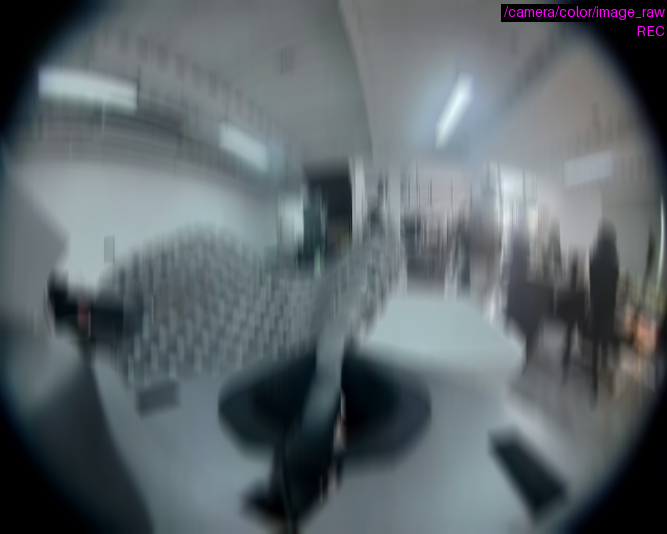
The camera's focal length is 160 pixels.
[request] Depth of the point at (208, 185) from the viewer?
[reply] 8.4 ft
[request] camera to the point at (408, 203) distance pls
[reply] 24.0 ft
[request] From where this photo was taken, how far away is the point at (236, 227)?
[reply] 11.2 ft
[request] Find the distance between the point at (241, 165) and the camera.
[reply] 9.8 ft
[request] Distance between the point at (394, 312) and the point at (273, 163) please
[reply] 13.1 ft
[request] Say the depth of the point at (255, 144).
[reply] 7.6 ft
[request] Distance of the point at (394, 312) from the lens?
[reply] 2.8 ft
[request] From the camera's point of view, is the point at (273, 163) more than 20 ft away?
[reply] No
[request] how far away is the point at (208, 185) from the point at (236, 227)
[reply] 3.8 ft
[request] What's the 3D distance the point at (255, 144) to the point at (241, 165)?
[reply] 3.2 ft
